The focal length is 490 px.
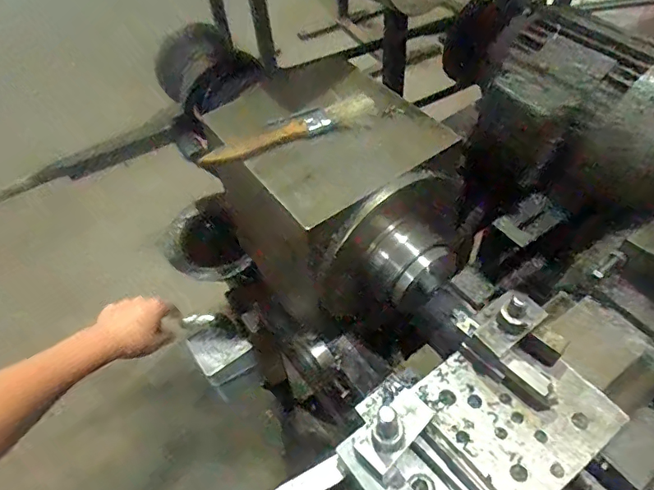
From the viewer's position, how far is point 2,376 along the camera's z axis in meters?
0.43

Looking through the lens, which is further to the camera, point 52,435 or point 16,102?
point 52,435

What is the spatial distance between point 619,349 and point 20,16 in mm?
534

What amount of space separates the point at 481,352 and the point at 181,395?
108.2cm

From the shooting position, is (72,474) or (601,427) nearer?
(601,427)

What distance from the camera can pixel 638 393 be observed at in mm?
407

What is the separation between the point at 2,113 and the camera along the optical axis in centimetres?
44.8

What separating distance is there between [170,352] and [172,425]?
195mm

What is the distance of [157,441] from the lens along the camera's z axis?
4.120 feet

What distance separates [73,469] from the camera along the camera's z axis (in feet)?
3.95

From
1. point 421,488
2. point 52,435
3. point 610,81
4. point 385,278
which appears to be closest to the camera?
point 421,488

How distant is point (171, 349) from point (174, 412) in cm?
16.6

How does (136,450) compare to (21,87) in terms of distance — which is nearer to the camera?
(21,87)

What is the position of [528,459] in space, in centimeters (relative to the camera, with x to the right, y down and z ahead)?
(14.0, 14.9, 33.8)

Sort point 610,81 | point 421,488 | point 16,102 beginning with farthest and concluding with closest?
point 610,81, point 16,102, point 421,488

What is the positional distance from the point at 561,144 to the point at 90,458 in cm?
126.6

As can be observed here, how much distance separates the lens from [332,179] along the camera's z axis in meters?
0.38

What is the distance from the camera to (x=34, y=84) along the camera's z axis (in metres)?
0.44

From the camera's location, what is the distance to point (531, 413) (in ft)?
1.16

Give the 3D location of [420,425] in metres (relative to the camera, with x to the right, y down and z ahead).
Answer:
(0.061, 0.118, 0.318)

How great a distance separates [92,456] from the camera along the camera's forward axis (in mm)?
1222

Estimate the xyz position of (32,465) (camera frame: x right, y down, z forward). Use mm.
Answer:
(-706, 529, 1167)

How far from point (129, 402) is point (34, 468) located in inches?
9.82
